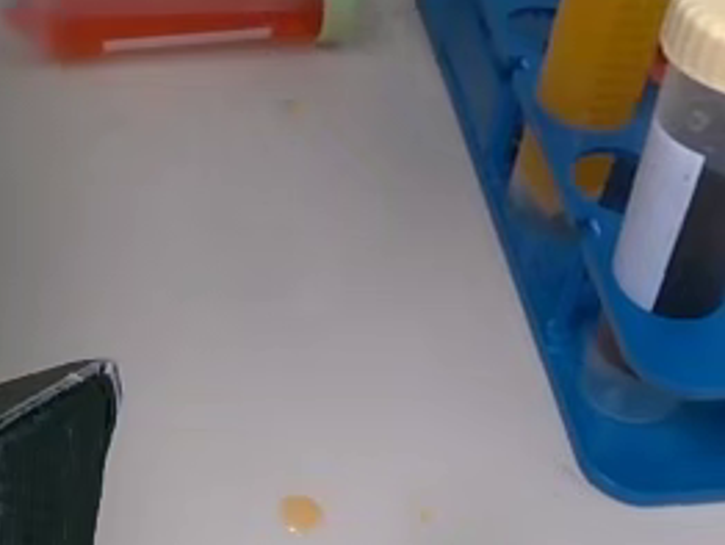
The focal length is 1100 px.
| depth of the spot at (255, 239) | 31 centimetres |
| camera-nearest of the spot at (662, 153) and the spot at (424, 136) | The spot at (662, 153) |
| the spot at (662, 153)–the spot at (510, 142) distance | 11 centimetres |
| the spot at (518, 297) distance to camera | 31 centimetres |
